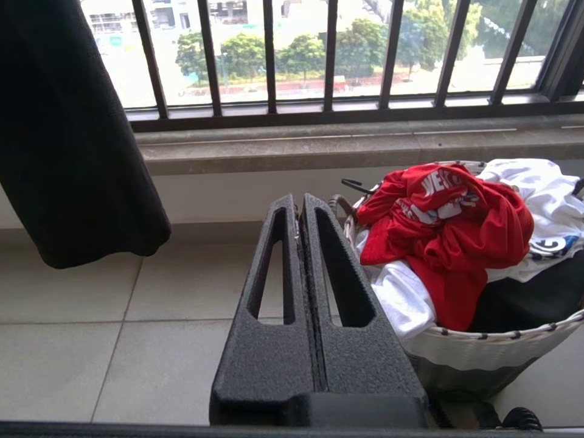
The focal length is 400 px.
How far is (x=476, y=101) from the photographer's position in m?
0.923

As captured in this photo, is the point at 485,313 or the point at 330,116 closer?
the point at 485,313

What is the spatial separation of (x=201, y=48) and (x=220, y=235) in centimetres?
45.0

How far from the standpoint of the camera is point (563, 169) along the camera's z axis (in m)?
0.934

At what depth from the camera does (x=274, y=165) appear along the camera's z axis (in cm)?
88.6

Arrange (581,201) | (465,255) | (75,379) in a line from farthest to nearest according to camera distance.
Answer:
(75,379) > (581,201) > (465,255)

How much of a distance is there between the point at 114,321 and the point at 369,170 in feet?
2.212

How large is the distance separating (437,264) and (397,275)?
0.052 metres

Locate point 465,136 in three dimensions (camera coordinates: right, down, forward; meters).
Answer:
(0.386, -0.186, 0.923)

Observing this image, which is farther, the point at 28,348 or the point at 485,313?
the point at 28,348

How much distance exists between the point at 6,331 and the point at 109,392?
0.316m

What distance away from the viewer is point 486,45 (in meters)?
0.880

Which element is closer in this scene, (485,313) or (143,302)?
(485,313)

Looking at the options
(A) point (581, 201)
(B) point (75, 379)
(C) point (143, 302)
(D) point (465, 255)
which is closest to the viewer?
(D) point (465, 255)

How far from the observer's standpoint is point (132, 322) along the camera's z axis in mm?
864

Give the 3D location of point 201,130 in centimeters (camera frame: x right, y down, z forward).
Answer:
(-21.7, -20.8, 91.7)

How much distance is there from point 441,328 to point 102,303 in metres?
0.755

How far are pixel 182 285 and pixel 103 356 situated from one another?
0.764 feet

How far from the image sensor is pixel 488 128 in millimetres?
938

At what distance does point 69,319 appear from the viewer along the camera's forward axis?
87.0 centimetres

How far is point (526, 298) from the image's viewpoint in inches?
21.17

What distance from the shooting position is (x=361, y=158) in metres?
0.888

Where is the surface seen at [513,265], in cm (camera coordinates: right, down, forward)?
(28.7, 6.1, 53.6)
